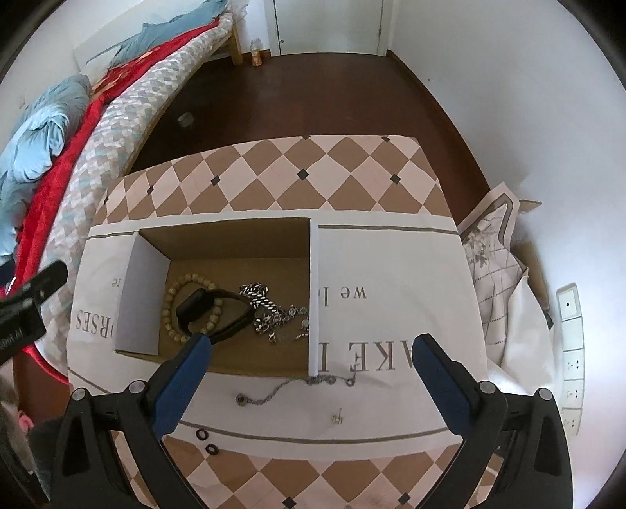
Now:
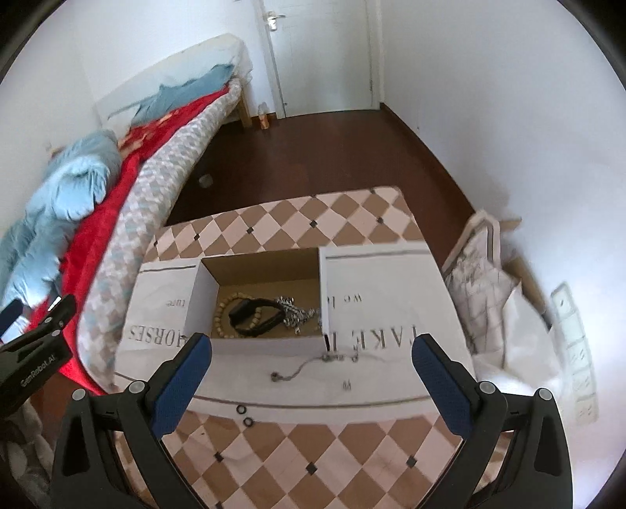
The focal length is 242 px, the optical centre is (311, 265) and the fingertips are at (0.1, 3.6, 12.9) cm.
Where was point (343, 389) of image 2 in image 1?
[332, 420]
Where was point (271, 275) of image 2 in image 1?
[240, 248]
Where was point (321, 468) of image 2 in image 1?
[301, 504]
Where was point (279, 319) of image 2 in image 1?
[246, 321]
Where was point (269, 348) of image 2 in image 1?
[236, 365]
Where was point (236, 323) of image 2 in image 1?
[188, 322]
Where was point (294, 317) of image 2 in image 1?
[268, 318]
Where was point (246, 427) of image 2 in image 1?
[210, 454]
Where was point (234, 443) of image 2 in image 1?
[198, 470]
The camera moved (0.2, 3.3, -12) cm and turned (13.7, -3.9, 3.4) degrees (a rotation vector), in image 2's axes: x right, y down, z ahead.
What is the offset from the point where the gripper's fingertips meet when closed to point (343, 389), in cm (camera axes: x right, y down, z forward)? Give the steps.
Same point in image 1: (332, 420)
Lens distortion: too large to triangulate
Depth ~ 27.1 cm
Right of the camera ~ 4.0 cm
Down from the camera ~ 15.3 cm
From the fingertips = (right, down, depth) - fingertips = (4.0, 15.3, 27.1) - (0.1, 3.6, 12.9) = (3.9, 11.7, 14.2) cm
If I closed now, would that point be between the fingertips? no
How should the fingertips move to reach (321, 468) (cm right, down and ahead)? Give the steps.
Same point in image 1: (301, 504)
Lens distortion: too large to triangulate
Depth ~ 21.3 cm
Right of the camera ~ 1.2 cm
Down from the camera ~ 24.3 cm
From the fingertips = (right, down, depth) - fingertips = (1.2, 24.3, 21.3) - (0.1, 3.6, 12.9) = (1.1, 20.7, 8.4) cm
If I closed now, would that point be between the fingertips? no
